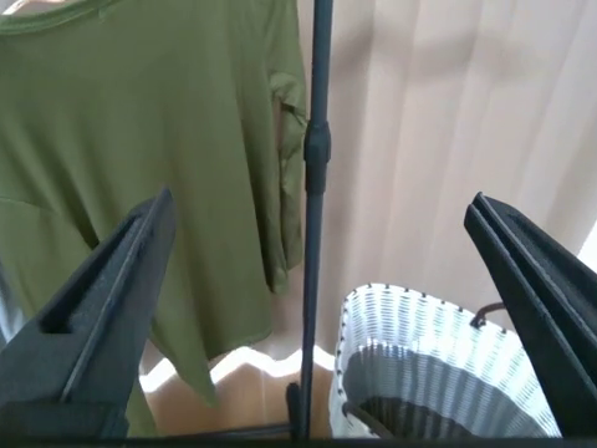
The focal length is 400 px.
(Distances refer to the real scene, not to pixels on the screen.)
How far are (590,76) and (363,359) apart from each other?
2.248 ft

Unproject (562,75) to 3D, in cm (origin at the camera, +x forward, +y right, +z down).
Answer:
(74.3, 48.3, -27.2)

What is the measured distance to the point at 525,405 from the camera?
2.273 feet

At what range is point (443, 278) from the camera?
0.996 meters

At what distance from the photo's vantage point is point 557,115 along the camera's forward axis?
785 millimetres

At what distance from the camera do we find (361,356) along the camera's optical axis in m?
0.839

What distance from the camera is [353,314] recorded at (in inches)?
31.04

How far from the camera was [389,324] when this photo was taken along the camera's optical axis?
2.731ft

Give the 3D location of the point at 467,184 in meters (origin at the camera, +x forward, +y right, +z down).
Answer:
(0.868, 0.359, -0.083)

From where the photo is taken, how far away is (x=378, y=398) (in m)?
0.884

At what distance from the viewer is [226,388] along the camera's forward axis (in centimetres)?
106.2

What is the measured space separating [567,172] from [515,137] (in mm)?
153

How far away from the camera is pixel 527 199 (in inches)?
34.97

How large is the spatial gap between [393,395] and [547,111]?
2.157 feet

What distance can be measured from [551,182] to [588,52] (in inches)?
10.26

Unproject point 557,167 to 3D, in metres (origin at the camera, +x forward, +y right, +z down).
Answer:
(0.847, 0.540, -0.118)

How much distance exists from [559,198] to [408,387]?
52.6cm

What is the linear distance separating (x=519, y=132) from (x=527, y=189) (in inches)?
5.55
